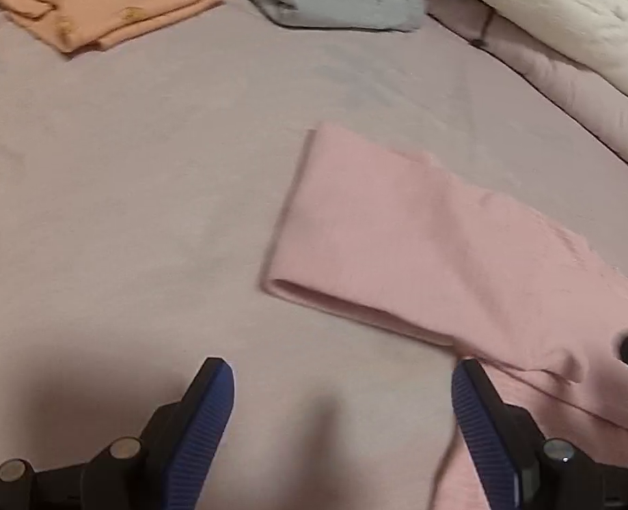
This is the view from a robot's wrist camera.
> what is distance of the pink shirt at column 415, row 251 to the camera
Roughly 25.8 cm.
> Compute the depth of the bed at column 39, row 196 in camera coordinates.
Its depth is about 19.0 cm.
> Please give distance of the pink shirt at column 415, row 251 from point column 350, row 371.
Close to 9.5 cm.
> i need the depth for point column 74, row 392
Roughly 14.9 cm.
> Give me the range from the camera to point column 350, row 371.
19.9 cm or so.
